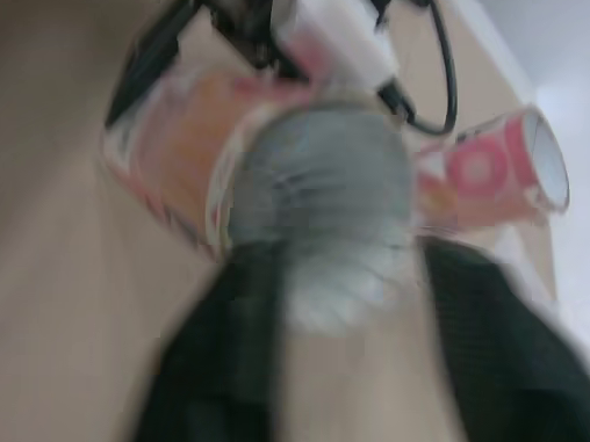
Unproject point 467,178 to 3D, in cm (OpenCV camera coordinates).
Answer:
(10.9, -2.7, 28.3)

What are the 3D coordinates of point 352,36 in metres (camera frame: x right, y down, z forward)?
(0.020, -0.065, 0.158)

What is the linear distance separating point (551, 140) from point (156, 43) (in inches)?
9.72

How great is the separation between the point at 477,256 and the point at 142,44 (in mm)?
158

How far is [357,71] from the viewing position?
0.167 meters

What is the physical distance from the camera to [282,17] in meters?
0.158

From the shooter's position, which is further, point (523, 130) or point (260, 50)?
point (523, 130)

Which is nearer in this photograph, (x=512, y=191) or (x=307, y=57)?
(x=307, y=57)

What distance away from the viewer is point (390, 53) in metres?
0.169

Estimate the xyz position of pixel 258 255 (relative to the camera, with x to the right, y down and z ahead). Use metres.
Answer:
(-0.007, 0.006, 0.083)

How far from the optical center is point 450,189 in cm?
29.1

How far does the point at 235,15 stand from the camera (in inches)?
7.23

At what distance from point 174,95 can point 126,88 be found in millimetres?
28

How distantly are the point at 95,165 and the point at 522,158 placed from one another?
0.236m

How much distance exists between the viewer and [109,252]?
8.75 inches

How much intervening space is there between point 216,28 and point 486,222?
20.2cm

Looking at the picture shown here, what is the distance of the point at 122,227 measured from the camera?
0.755ft

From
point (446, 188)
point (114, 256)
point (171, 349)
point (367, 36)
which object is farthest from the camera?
point (446, 188)

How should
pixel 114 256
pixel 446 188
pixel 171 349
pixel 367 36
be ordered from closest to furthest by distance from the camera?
pixel 171 349, pixel 367 36, pixel 114 256, pixel 446 188

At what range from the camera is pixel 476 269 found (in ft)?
0.254

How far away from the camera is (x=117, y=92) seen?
18.3cm

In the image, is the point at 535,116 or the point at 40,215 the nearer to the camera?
the point at 40,215
